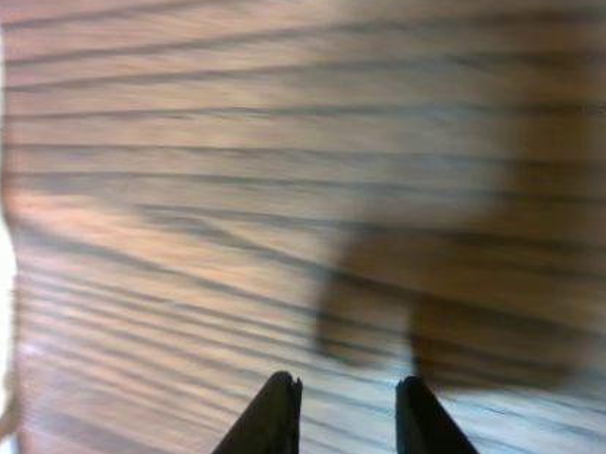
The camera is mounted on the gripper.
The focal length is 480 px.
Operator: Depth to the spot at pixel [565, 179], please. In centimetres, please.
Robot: The spot at pixel [565, 179] sits about 7.4 cm away.
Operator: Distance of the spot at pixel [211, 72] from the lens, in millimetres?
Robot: It's roughly 96 mm from the lens.
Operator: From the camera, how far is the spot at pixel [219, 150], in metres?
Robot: Maybe 0.100 m.
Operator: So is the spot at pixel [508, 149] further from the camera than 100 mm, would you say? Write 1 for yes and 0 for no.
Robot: 0
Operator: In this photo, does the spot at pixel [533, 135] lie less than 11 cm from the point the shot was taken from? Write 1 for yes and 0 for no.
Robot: 1
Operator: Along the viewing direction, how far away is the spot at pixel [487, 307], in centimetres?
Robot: 8.7 cm or so.
